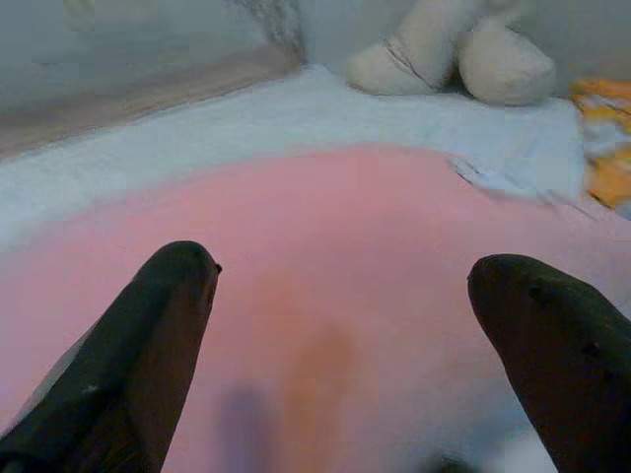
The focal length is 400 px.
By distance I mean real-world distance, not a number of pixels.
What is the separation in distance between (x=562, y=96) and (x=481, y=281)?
107.5cm

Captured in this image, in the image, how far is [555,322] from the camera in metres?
0.072

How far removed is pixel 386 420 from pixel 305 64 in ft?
4.048

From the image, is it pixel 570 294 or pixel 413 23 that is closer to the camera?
pixel 570 294

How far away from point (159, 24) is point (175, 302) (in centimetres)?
94.7

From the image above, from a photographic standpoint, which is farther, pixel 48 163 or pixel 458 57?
pixel 458 57

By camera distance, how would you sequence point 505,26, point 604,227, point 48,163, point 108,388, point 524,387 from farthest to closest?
1. point 505,26
2. point 48,163
3. point 604,227
4. point 524,387
5. point 108,388

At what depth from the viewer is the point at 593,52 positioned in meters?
0.908

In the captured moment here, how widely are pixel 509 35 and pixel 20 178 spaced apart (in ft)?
3.101

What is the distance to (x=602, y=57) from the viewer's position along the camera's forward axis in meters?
0.905

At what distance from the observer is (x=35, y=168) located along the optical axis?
587 millimetres

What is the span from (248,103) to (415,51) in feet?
1.307

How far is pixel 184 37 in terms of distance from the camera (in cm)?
89.1

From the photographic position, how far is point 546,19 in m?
0.912

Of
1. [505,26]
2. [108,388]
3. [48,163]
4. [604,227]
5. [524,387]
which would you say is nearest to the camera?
[108,388]

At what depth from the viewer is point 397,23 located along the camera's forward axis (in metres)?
1.049

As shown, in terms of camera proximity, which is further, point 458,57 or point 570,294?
point 458,57

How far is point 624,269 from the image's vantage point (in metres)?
0.223

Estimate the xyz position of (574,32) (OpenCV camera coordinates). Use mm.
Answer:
(592, -463, 903)

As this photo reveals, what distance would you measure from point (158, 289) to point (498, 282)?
74 mm

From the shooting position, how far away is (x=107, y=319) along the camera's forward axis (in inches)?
2.65

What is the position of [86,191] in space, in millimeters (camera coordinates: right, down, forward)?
(-299, -57, 523)

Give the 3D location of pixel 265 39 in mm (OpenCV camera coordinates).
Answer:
(-133, -535, 1088)
